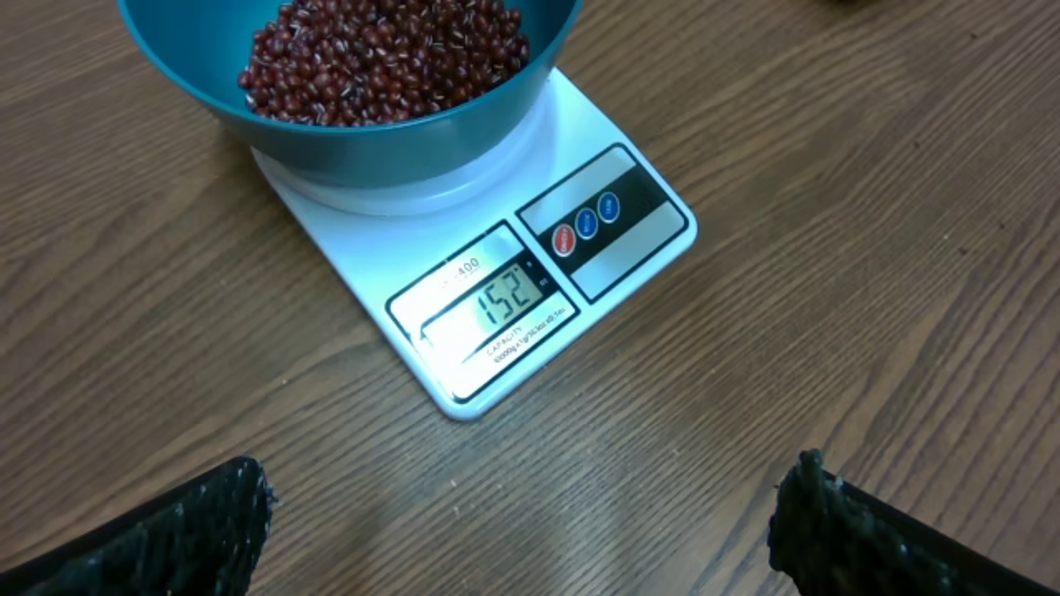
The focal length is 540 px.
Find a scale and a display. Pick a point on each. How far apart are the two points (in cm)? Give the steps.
Scale: pixel (491, 255), depth ≈ 24.3 cm
Display: pixel (505, 297), depth ≈ 23.9 cm
Offset in the image plane ≈ 2.0 cm
Depth offset = 24.3 - 23.9 = 0.4 cm
Distance = √(offset in the image plane² + depth offset²) = √(2.0² + 0.4²) = 2.0 cm
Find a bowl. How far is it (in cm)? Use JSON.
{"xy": [192, 33], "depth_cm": 20.8}
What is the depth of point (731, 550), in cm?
22.5
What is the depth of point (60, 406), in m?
0.23
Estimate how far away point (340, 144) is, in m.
0.17
